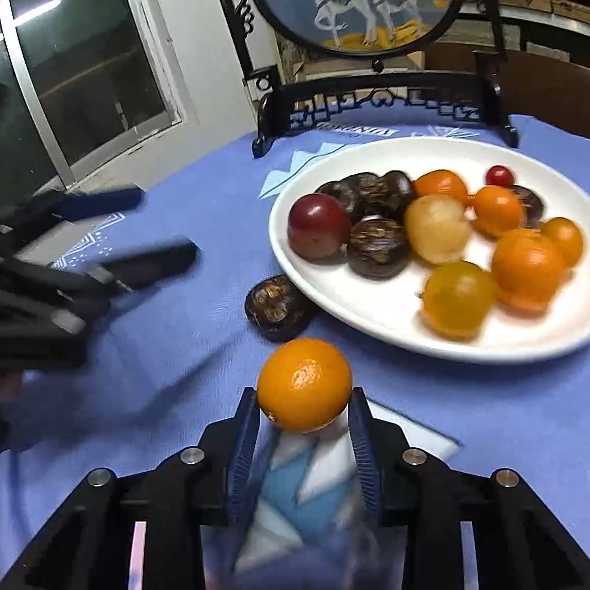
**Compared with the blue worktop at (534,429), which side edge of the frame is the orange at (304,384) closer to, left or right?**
left

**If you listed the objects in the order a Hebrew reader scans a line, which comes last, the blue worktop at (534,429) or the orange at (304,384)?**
the orange

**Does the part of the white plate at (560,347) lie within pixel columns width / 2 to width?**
yes

